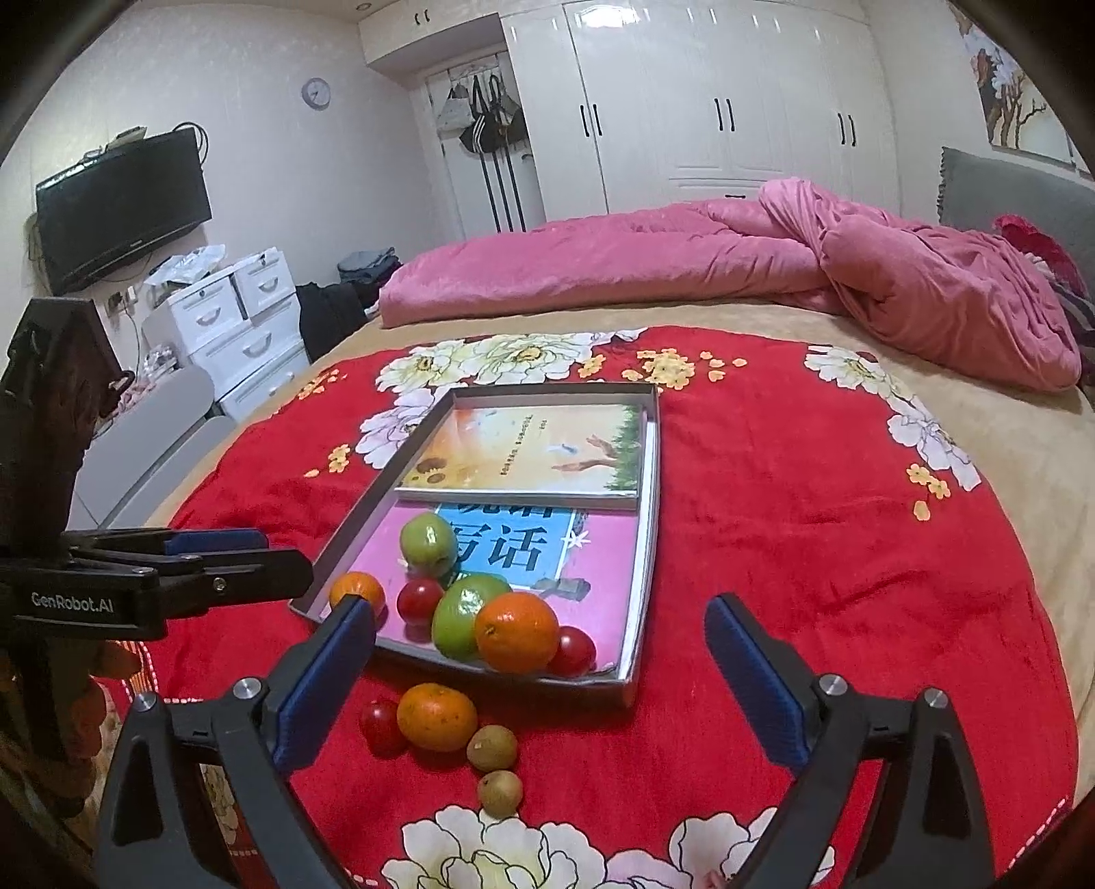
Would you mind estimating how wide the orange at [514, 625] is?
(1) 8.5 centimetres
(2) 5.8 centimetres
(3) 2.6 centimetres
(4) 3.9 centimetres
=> (4) 3.9 centimetres
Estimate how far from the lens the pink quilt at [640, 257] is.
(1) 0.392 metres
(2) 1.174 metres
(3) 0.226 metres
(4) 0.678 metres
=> (4) 0.678 metres
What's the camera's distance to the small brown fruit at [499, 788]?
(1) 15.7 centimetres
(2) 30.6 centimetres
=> (1) 15.7 centimetres
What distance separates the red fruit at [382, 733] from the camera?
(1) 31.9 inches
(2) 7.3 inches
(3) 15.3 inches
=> (2) 7.3 inches
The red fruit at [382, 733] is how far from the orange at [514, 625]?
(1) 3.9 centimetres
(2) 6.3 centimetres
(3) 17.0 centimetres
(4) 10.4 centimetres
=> (4) 10.4 centimetres
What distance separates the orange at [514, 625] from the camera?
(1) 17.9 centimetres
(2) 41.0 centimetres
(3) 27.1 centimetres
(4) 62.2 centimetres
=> (1) 17.9 centimetres
